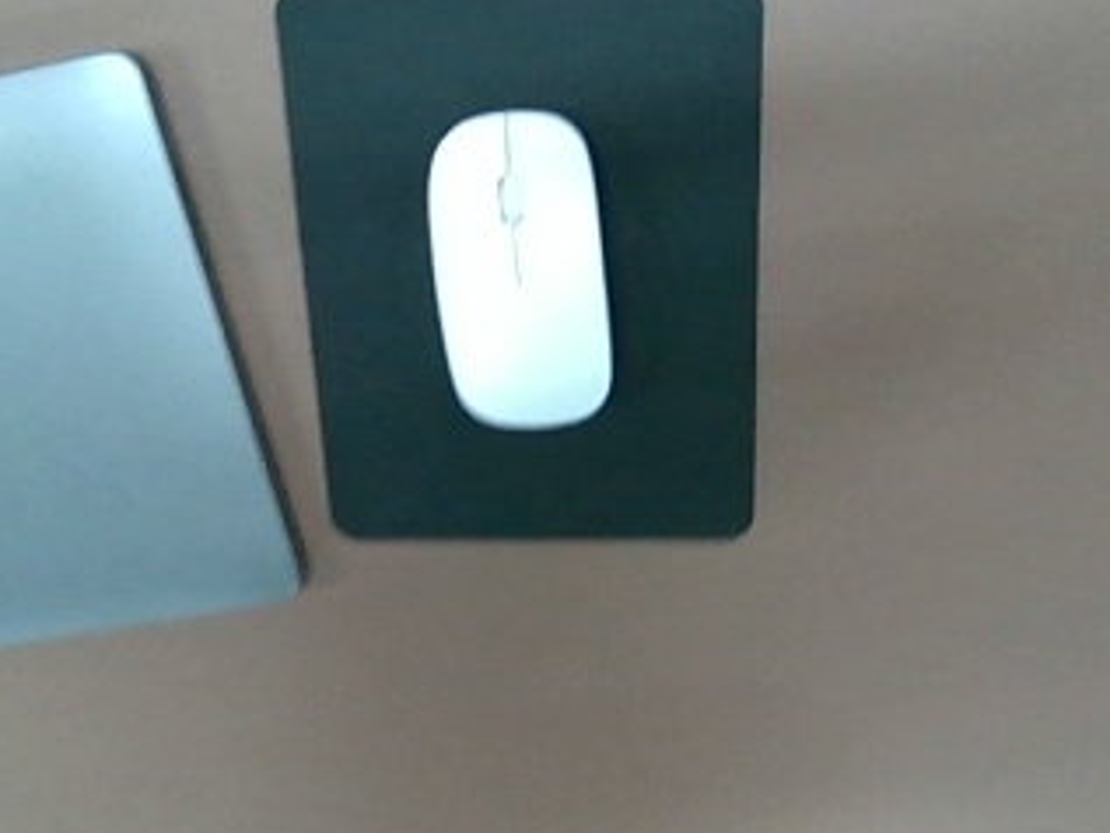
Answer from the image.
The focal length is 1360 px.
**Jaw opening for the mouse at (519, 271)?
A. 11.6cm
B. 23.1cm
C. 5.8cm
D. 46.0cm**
C.

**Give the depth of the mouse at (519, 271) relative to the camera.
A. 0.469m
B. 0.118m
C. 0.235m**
A.

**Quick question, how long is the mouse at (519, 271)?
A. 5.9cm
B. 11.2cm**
B.

